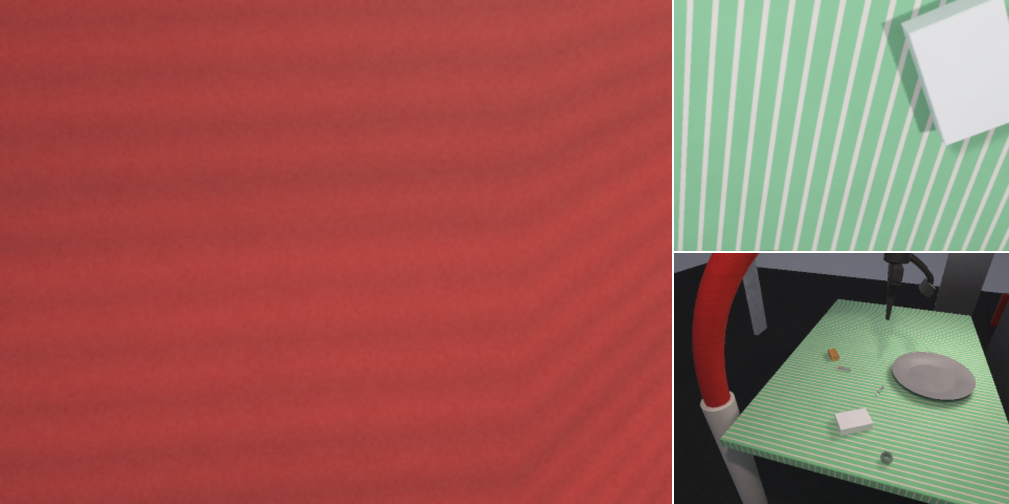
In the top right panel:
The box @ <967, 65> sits 331 mm from the camera.
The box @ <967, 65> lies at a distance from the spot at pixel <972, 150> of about 86 mm.
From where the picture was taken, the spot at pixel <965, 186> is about 408 mm away.
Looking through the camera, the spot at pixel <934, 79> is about 333 mm away.
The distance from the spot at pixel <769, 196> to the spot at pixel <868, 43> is 144 mm.
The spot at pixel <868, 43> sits 340 mm from the camera.
